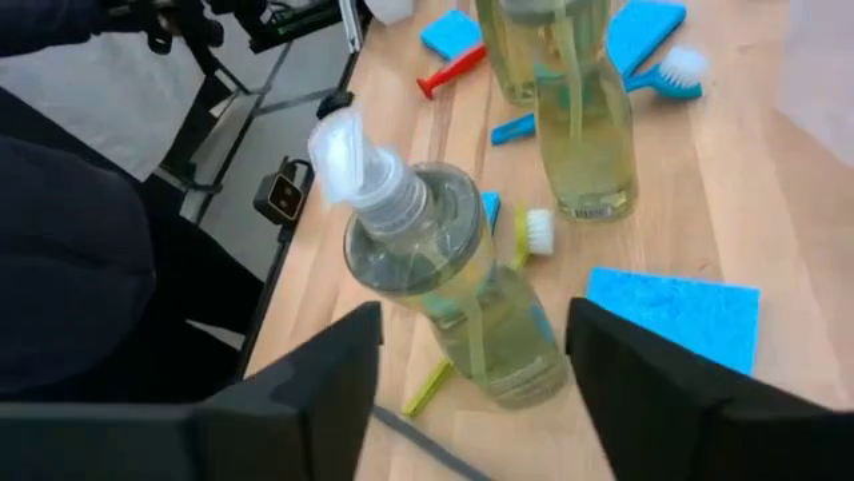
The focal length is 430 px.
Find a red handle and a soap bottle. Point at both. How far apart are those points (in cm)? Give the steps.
Red handle: at (470, 59), depth ≈ 52.0 cm
Soap bottle: at (419, 255), depth ≈ 16.1 cm
Difference in the image plane ≈ 23.4 cm
Depth difference = 52.0 − 16.1 = 35.9 cm
Straight-line distance = √(difference in the image plane² + depth difference²) = √(23.4² + 35.9²) = 42.9 cm
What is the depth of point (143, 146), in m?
2.061
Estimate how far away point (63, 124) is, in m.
1.749
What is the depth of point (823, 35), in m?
0.287
